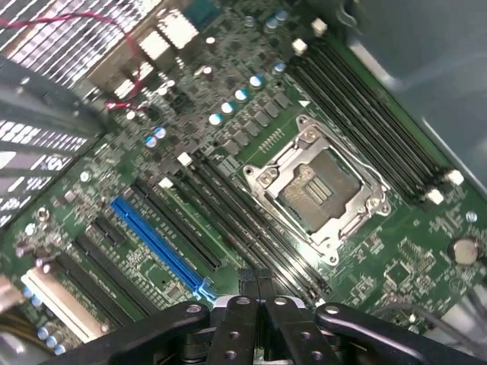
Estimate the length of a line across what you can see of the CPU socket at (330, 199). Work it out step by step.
Real size ≈ 8.3 cm
Opposite edges: (281, 150), (359, 228)
Apparent size = sqrt((359 - 281)^2 + (228 - 150)^2) = 110 px
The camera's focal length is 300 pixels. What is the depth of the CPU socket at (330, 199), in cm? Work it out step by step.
Depth = focal length * real size / apparent size = 300 * 8.3 / 110 = 22.6 cm
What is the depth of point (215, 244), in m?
0.228
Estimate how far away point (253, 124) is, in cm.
21.9
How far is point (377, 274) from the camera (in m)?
0.232
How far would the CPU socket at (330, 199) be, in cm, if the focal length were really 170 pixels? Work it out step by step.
Depth = focal length * real size / apparent size = 170 * 8.3 / 110 = 12.8 cm
